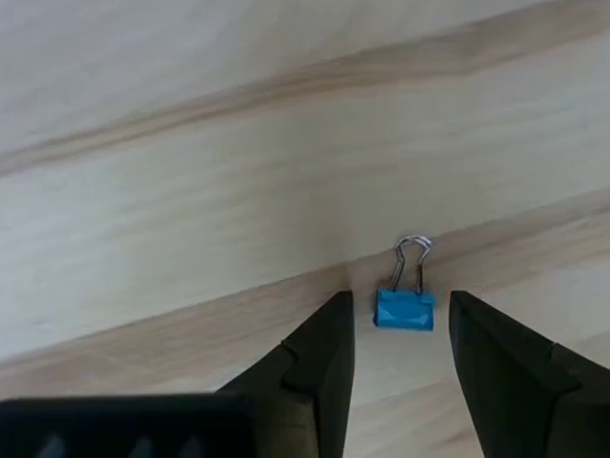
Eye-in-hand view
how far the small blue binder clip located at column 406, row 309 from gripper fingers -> Around 0.1 inches.
